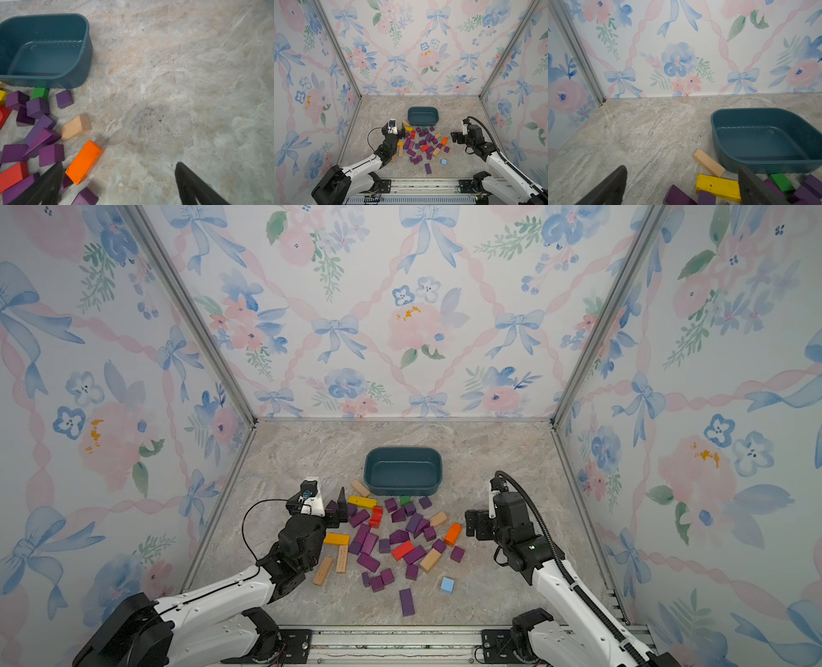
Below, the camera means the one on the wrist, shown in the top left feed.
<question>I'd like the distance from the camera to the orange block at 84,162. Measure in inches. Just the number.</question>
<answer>8.1</answer>
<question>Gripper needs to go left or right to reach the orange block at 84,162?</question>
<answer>left</answer>
